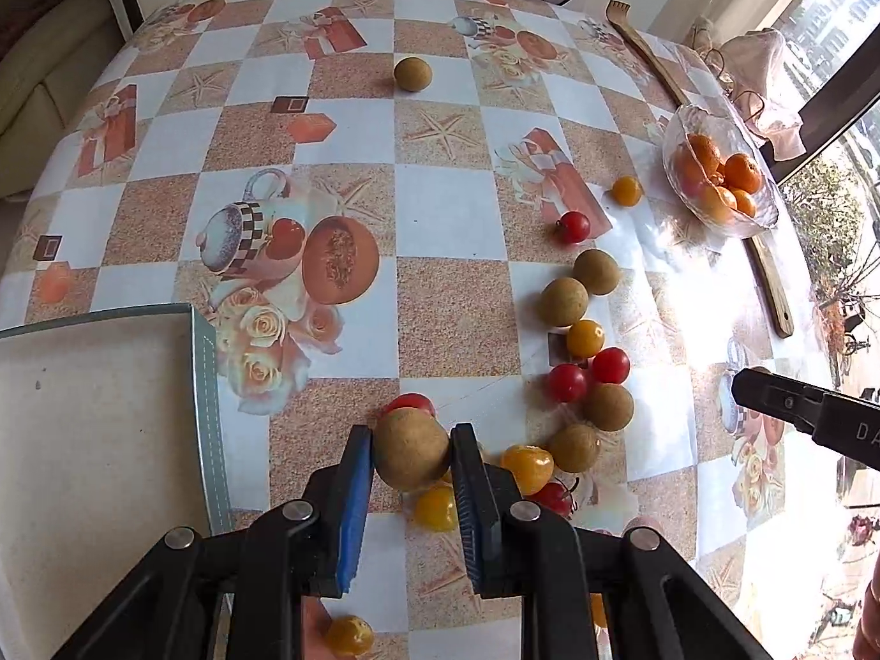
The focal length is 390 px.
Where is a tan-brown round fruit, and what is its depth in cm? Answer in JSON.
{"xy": [410, 441], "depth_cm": 10.8}
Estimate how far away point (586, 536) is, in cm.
6.9
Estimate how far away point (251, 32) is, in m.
0.264
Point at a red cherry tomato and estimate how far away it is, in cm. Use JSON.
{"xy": [612, 366], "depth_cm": 19.0}
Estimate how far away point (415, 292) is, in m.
0.206
